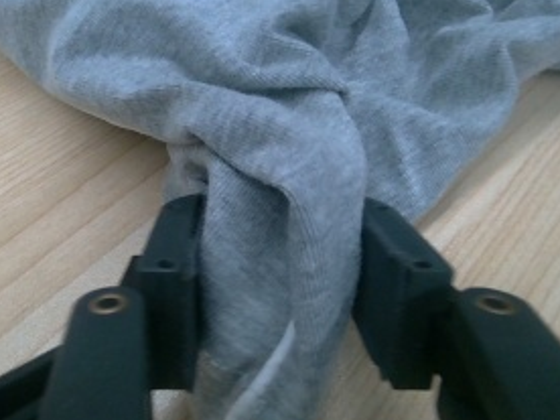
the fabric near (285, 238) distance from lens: 0.084 m
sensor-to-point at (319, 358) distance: 0.081 m
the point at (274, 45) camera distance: 0.091 m
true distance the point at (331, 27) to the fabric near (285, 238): 0.055 m
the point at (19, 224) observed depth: 0.113 m
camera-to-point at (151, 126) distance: 0.093 m
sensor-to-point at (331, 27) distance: 0.106 m
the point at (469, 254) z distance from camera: 0.119 m
